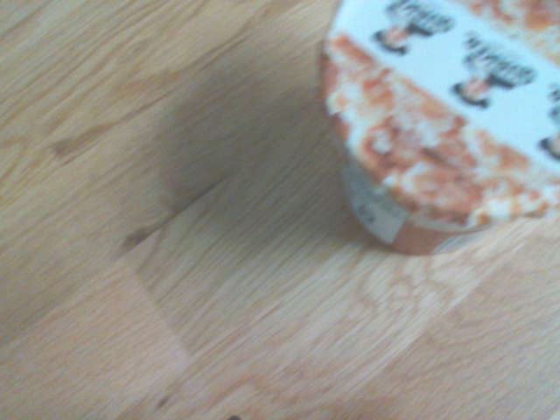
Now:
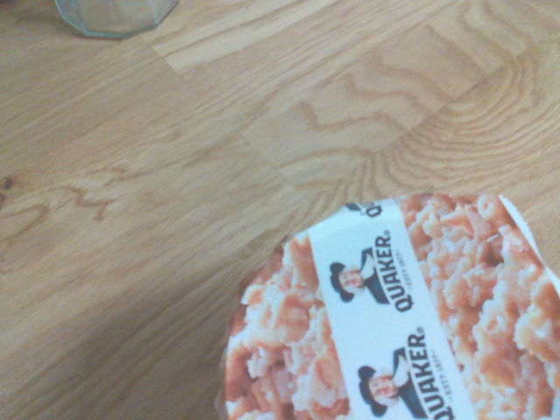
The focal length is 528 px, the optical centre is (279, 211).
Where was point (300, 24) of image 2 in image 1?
out of view
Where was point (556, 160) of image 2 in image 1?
out of view
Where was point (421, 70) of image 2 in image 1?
out of view
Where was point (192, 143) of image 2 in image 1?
out of view
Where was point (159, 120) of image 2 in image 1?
out of view
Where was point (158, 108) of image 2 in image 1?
out of view
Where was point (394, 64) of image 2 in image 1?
out of view
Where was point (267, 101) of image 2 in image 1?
out of view
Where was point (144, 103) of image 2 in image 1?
out of view
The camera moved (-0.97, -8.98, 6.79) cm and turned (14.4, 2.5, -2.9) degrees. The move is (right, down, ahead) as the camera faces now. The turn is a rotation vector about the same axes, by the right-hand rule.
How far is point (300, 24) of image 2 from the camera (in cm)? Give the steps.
In image 1: out of view, so can't triangulate
Estimated depth ≈ 33.9 cm
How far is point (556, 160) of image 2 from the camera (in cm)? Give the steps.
In image 1: out of view, so can't triangulate
Estimated depth ≈ 29.0 cm
